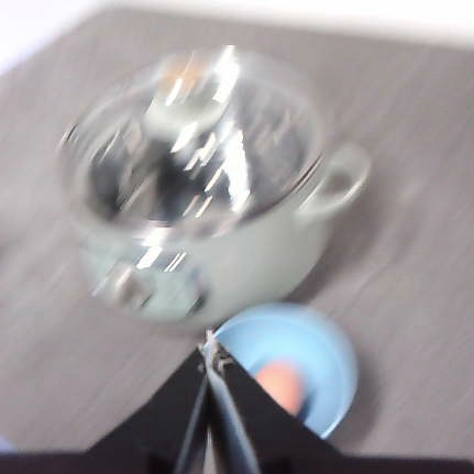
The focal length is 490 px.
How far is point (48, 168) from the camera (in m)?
0.685
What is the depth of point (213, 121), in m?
0.408
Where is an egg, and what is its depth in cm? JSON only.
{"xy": [278, 386], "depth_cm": 38.2}
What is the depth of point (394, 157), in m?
0.583
